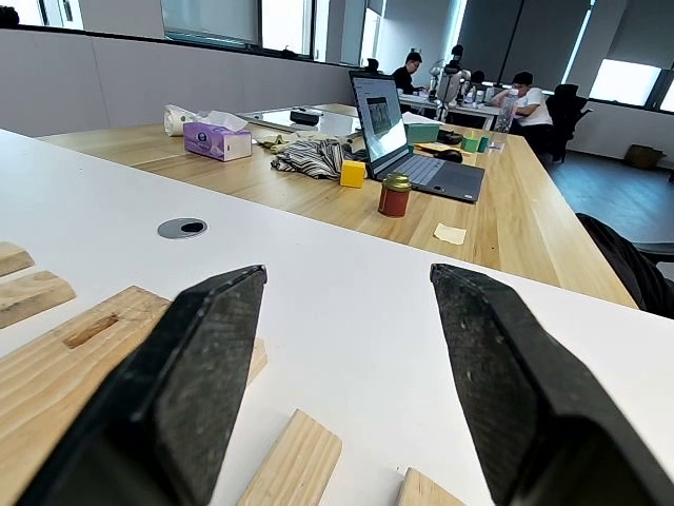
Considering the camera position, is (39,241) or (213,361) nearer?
(213,361)

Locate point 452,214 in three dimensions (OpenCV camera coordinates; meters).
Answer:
(0.200, -0.089, 0.590)

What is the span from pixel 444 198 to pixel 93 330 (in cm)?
60.7

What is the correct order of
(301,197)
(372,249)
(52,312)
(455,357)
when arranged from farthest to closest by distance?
(301,197) > (372,249) > (52,312) > (455,357)

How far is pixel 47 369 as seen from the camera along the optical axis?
19.4 cm

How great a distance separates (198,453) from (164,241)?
386mm

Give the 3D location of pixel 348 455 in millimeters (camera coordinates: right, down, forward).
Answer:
(3, 120, 199)

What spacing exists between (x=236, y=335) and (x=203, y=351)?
0.055 ft

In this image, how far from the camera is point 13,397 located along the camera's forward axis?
0.178 m

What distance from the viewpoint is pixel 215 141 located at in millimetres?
724

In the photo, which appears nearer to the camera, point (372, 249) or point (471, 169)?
point (372, 249)

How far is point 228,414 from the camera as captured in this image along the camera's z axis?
0.245 feet

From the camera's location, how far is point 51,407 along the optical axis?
0.177m

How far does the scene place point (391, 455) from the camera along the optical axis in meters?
0.202

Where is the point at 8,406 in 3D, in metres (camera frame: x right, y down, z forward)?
(-0.187, 0.080, 0.175)

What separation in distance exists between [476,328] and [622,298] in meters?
0.477

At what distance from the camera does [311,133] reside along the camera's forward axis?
3.133 ft

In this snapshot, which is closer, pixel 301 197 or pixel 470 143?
pixel 301 197

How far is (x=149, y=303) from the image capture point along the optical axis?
0.259 m

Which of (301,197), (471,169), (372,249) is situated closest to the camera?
(372,249)

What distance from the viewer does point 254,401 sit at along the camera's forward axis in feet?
0.741

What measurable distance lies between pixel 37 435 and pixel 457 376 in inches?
8.62

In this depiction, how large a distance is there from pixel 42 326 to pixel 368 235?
1.158 feet
